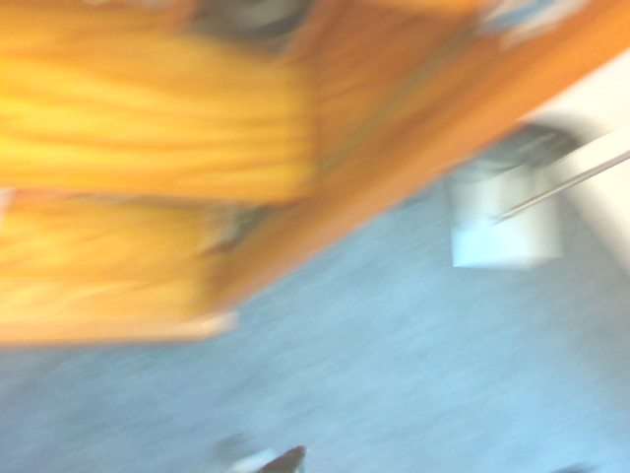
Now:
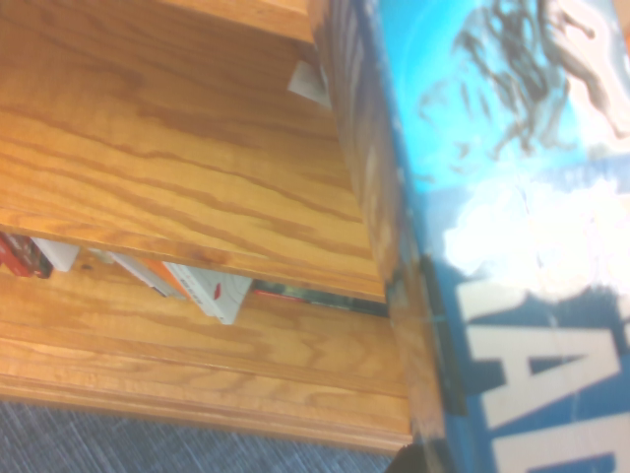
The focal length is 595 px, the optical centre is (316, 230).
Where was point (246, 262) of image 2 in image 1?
out of view
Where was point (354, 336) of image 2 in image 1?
[121, 228]
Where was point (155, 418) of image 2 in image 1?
out of view
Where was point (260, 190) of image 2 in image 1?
out of view
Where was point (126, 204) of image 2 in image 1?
out of view
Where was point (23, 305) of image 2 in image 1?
out of view
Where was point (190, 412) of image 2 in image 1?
out of view
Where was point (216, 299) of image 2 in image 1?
out of view
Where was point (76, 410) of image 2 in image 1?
out of view
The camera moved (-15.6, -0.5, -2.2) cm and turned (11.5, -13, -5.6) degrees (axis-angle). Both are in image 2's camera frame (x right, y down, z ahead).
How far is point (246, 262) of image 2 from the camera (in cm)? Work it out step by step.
In image 1: out of view, so can't triangulate
Depth ≈ 56.9 cm
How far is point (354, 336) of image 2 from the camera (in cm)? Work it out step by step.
In image 1: (121, 228)
Lens distortion: small
Without the rotation = (121, 228) rotated by (-11.5, 13, 5.6) degrees = (256, 334)
Parallax in x = 256 - 354 = -98 px
Pixels from centre = 256 - 316 = -60 px
Depth = (focal length · move right - pixels from centre · move ahead) / parallax = (595 · (-15.6) - (-60) · (-2.2)) / (-98) = (-9282 - 132) / (-98) = -9414 / (-98) = 96.1 cm
